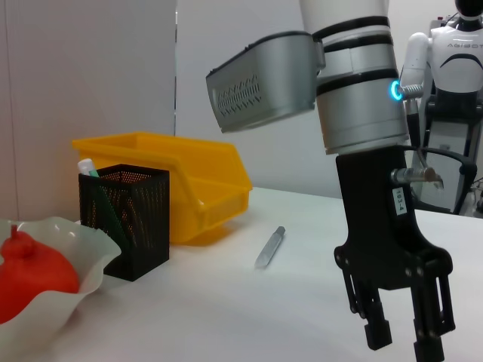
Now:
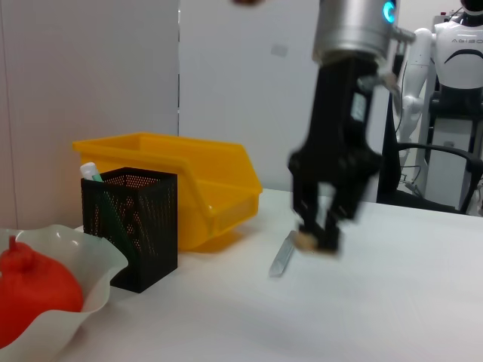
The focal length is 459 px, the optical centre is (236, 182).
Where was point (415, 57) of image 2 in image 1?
[411, 61]
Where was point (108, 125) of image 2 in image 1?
[106, 124]
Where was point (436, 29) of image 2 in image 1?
[432, 34]
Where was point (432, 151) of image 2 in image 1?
[428, 154]
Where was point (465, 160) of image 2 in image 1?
[460, 163]
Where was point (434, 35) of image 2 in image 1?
[430, 40]
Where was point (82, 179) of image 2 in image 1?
[80, 175]
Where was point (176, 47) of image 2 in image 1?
[173, 50]
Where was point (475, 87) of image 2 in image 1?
[471, 90]
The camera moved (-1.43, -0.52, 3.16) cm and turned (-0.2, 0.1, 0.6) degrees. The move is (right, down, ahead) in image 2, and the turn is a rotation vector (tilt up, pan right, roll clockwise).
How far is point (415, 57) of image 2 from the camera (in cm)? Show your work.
Match in image 1: (411, 61)
Lens distortion: small
Without the rotation = (411, 61) rotated by (0.2, -0.1, -0.6) degrees = (409, 58)
Parallax in x = 409 - 415 = -6 px, too small to triangulate
Depth by eye: about 214.6 cm
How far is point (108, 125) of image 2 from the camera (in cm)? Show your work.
Match in image 1: (106, 124)
Lens distortion: small
Without the rotation = (106, 124) rotated by (0.2, -0.1, -0.6) degrees = (104, 124)
Parallax in x = 104 - 108 = -4 px, too small to triangulate
Depth by eye: about 72.3 cm
